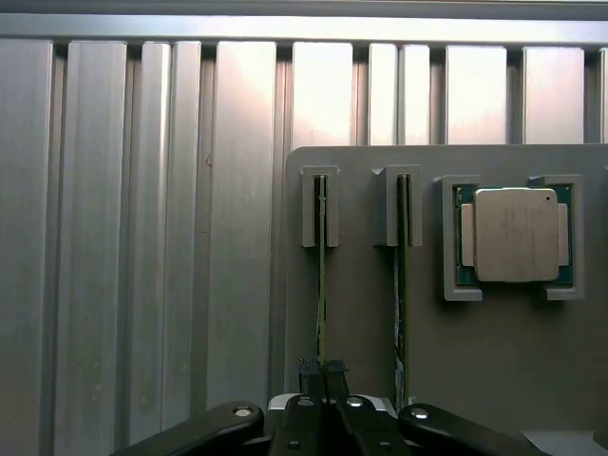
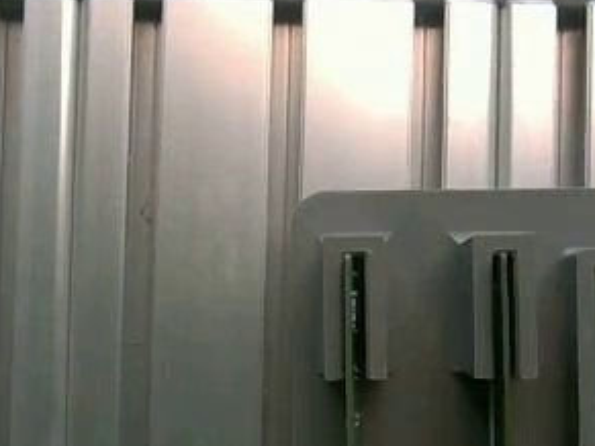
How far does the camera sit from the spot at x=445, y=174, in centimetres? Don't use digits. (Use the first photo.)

eighteen centimetres

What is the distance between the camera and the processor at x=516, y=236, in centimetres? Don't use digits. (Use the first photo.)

seventeen centimetres

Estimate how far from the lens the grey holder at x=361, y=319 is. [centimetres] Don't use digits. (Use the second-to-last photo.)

eighteen centimetres

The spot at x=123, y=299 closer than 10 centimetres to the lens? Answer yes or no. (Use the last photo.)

no

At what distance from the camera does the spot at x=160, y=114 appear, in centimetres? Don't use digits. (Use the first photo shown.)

twenty centimetres

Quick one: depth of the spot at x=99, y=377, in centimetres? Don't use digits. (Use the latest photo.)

twenty-two centimetres

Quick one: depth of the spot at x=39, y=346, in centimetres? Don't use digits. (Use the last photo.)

twenty-three centimetres

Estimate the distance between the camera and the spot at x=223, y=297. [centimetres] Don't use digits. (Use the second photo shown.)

twenty-two centimetres

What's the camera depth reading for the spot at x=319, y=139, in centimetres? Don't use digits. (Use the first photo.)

nineteen centimetres

